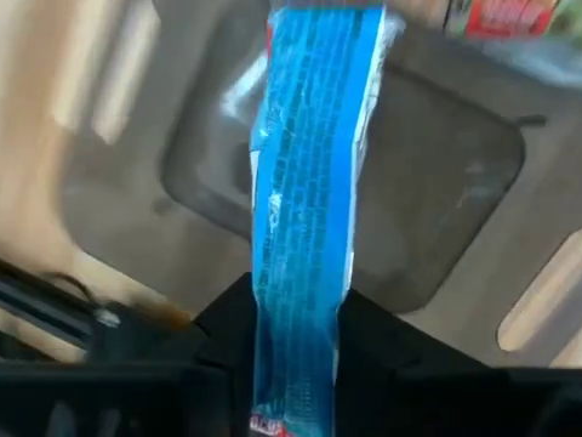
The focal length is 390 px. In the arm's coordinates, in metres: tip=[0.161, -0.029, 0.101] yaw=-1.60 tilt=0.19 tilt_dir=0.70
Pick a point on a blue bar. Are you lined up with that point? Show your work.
Blue bar: pixel (309, 206)
Where the gripper would land: (287, 291)
Offset right in the picture ≈ 0.005 m
Offset up in the picture ≈ 0.027 m
Picture right, in the arm's axes = (cos(yaw), sin(yaw)) = (cos(-1.60), sin(-1.60)) = (-0.029, -1.000)
Picture up, in the arm's axes = (-sin(yaw), cos(yaw)) = (1.000, -0.029)
Move = offset right × picture right + offset up × picture up = 0.005 × (-0.029, -1.000) + 0.027 × (1.000, -0.029) = (0.027, -0.006) m
New position = tip + move = (0.161, -0.029) + (0.027, -0.006) = (0.188, -0.035) m
Distance to move = √(0.027² + (-0.006)²) = 0.028 m
Lined up (within 0.02 m)? 0.028 ≥ 0.02, so no
